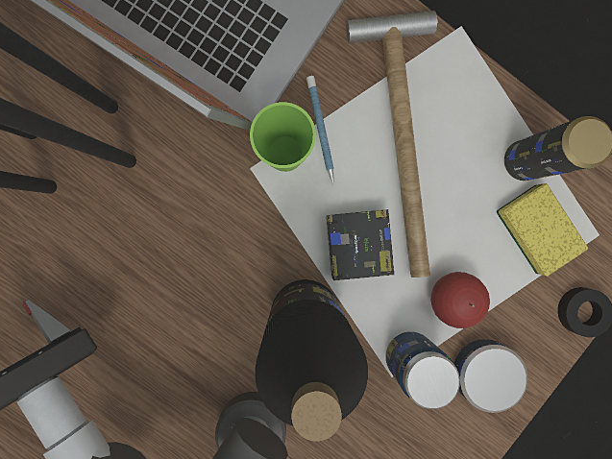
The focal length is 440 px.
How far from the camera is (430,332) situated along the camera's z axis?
579 mm

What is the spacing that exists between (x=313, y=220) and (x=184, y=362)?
24.8 centimetres

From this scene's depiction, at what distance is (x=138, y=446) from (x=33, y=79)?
0.490m

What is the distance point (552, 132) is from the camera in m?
0.474

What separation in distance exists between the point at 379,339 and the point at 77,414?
35.4 cm

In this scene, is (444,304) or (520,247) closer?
(444,304)

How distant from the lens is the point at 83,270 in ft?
1.868

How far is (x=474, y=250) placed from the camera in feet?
1.902

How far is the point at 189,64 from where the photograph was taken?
55.8 centimetres

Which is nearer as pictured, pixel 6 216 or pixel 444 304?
pixel 444 304

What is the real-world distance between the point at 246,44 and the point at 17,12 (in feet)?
0.967

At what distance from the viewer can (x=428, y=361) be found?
0.479m

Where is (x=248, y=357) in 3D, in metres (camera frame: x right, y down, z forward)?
(-0.075, 0.166, 0.576)

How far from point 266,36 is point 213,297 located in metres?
0.338

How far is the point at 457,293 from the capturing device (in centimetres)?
51.9

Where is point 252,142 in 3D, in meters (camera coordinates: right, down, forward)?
(-0.055, -0.090, 0.457)

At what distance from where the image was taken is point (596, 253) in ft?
1.921

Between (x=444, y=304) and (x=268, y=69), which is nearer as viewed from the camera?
(x=444, y=304)

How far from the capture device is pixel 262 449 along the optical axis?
0.453 m

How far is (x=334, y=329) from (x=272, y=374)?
0.057m

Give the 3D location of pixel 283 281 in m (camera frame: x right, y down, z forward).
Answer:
(-0.029, 0.068, 0.576)
